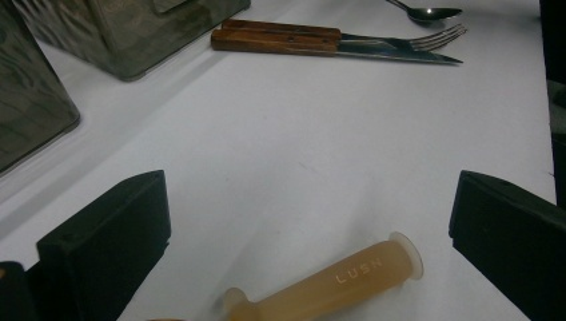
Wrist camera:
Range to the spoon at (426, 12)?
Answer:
10.8 in
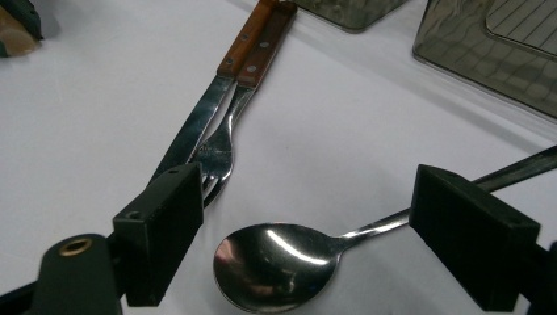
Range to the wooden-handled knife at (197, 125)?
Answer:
6.3 in
